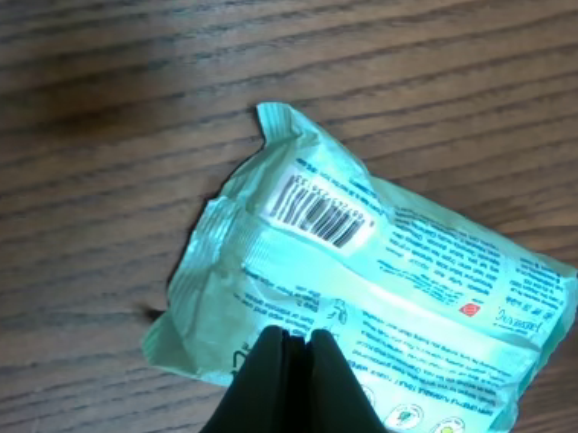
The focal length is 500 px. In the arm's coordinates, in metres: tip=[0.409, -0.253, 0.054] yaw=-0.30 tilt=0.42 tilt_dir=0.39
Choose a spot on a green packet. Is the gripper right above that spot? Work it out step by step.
Green packet: at (330, 252)
Where the gripper would land: (242, 276)
Error right in the picture ≈ 0.023 m
Error up in the picture ≈ 0.006 m
Picture right, in the arm's axes = (cos(yaw), sin(yaw)) = (cos(-0.30), sin(-0.30)) = (0.955, -0.296)
Picture up, in the arm's axes = (-sin(yaw), cos(yaw)) = (0.296, 0.955)
Move = error right · picture right + error up · picture up = 0.023 · (0.955, -0.296) + 0.006 · (0.296, 0.955) = (0.024, -0.001) m
Goal = tip + move = (0.409, -0.253) + (0.024, -0.001) = (0.433, -0.254) m
Distance to move = √(0.024² + (-0.001)²) = 0.024 m
Lined up (within 0.02 m)? 0.024 ≥ 0.02, so no
